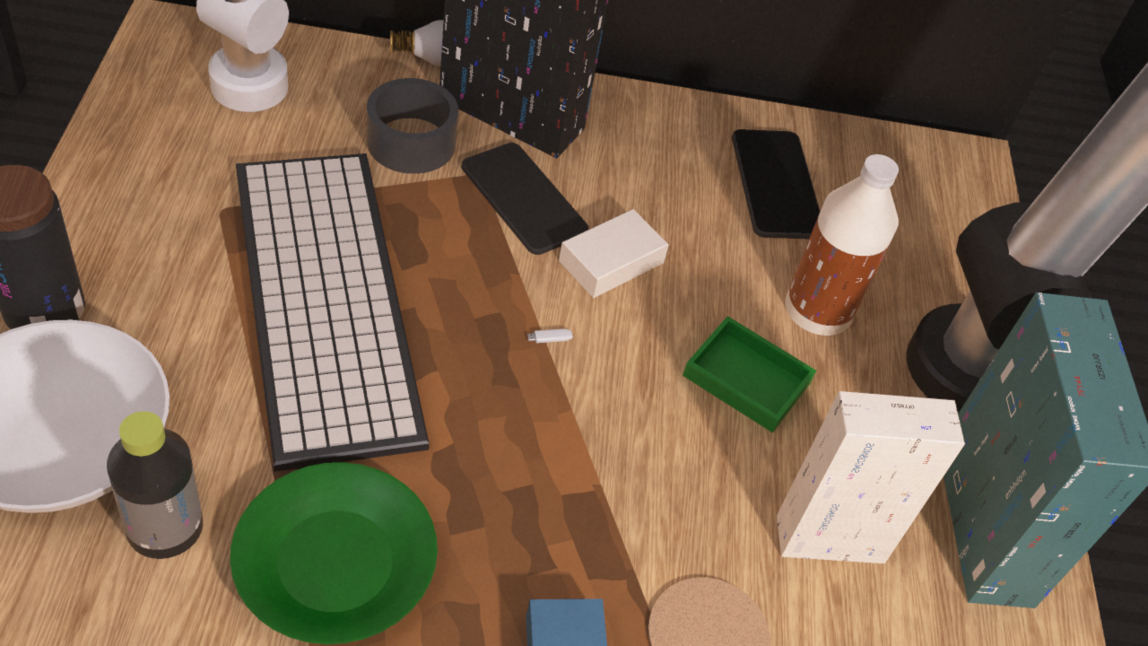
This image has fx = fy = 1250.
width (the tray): 0.103 metres
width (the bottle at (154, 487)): 0.058 metres
